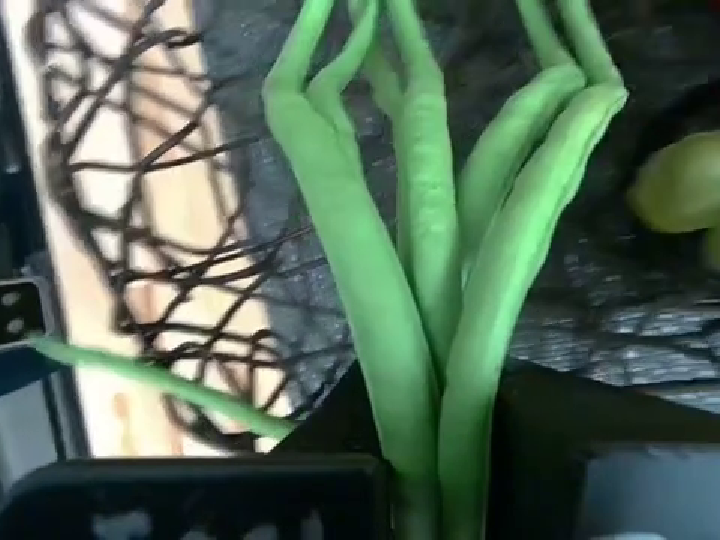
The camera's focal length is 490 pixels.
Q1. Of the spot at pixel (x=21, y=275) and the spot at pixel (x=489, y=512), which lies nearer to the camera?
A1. the spot at pixel (x=489, y=512)

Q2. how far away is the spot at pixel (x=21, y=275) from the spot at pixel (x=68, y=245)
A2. approx. 3.8 centimeters

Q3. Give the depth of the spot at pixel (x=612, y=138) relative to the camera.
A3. approx. 17.4 centimeters

